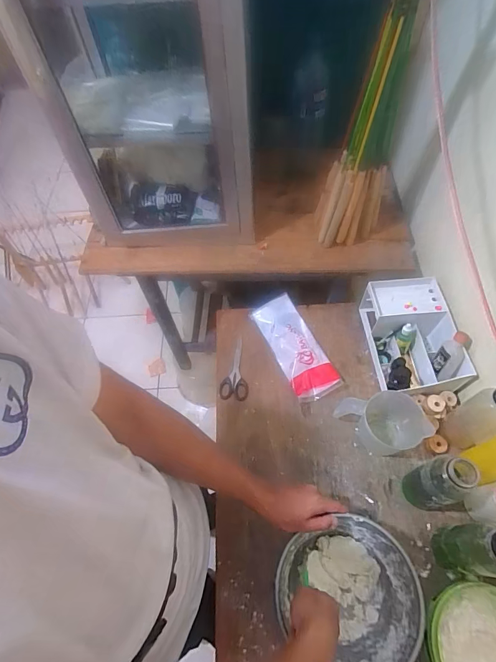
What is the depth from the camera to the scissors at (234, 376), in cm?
78.3
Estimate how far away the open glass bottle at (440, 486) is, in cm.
57.1
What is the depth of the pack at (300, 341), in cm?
79.1
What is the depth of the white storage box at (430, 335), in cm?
75.5
